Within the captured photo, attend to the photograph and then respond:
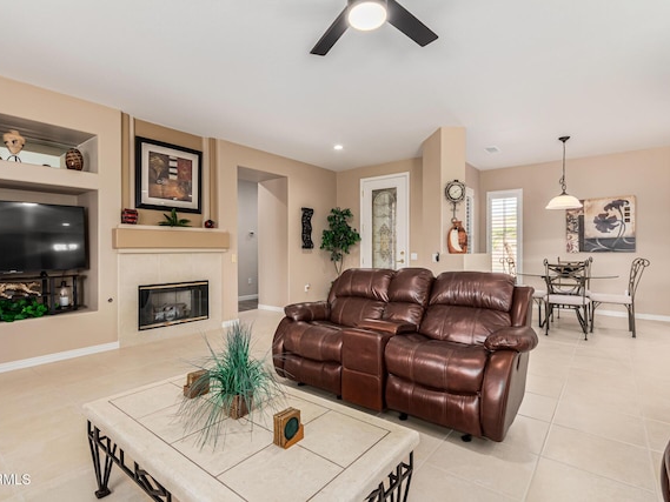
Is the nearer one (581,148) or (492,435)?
(492,435)

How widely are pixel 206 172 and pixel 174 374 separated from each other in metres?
3.14

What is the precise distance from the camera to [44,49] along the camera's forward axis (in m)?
2.91

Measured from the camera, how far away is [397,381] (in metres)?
2.42

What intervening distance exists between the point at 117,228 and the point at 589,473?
4825 millimetres

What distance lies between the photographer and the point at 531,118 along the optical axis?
4579 mm

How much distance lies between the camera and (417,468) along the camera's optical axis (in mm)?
1962

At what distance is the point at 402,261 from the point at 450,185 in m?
2.21

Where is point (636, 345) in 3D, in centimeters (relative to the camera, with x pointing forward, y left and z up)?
(448, -375, -117)

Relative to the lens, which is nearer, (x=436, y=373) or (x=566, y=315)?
(x=436, y=373)

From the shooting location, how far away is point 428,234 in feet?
17.0

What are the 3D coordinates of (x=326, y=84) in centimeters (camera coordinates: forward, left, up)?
(360, 9, 173)

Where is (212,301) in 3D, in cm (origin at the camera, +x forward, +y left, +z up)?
(523, 186, -77)

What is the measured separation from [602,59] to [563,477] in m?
3.40

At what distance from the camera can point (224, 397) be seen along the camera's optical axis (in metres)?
1.60

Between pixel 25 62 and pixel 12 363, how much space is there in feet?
9.58

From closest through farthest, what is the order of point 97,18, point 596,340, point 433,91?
point 97,18 → point 433,91 → point 596,340

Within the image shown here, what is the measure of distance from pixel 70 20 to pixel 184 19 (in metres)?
0.85

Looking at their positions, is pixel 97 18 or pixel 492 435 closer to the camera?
pixel 492 435

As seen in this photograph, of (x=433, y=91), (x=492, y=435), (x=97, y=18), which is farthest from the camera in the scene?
(x=433, y=91)

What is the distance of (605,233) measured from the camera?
6.31 m

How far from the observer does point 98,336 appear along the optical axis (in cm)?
402

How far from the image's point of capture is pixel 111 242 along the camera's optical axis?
4.15 m
